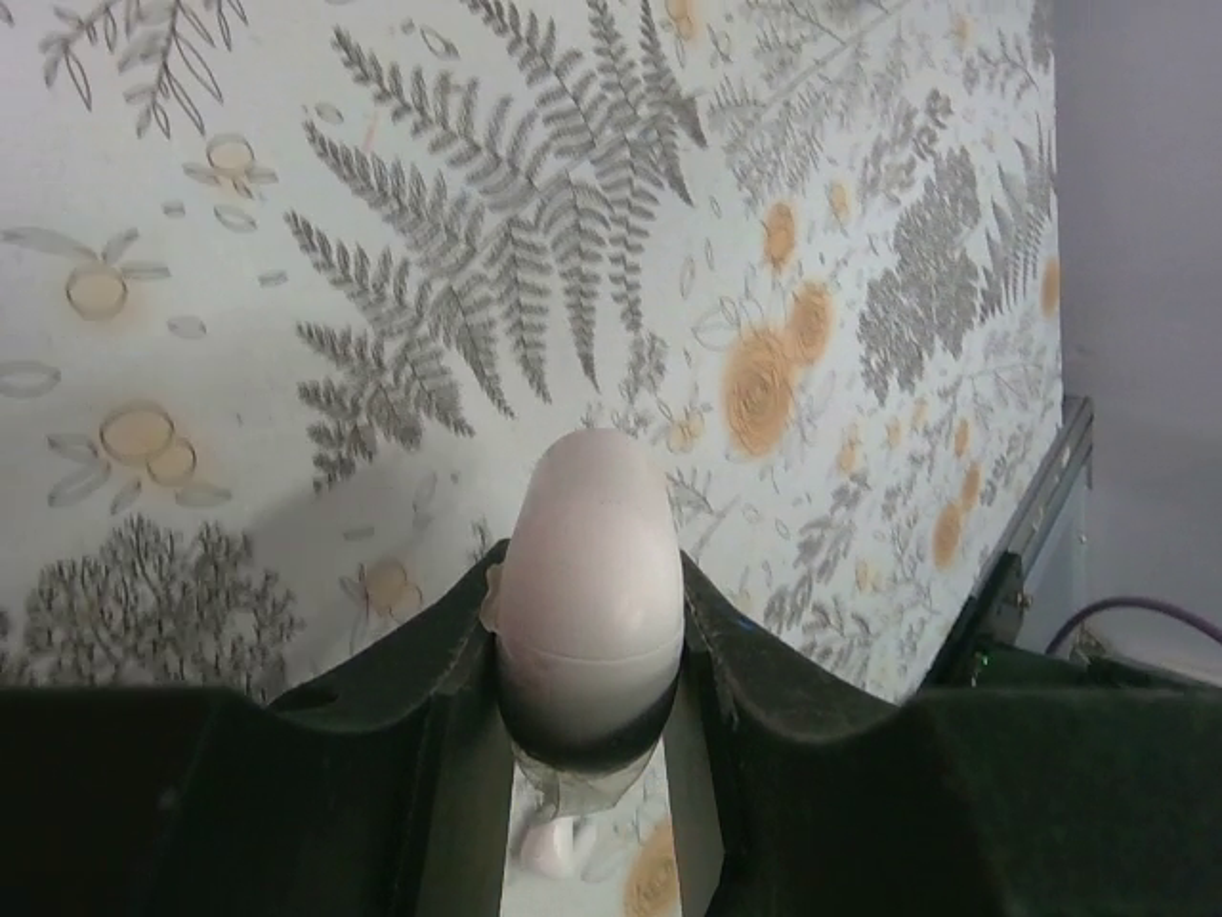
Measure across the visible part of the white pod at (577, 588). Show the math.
Actual size: about 2.4 cm
Opposite edges: (497, 588), (682, 588)
Size in the image = 682 - 497 = 185 px
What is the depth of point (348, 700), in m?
0.071
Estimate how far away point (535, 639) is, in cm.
8.8
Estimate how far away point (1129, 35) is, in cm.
46.4
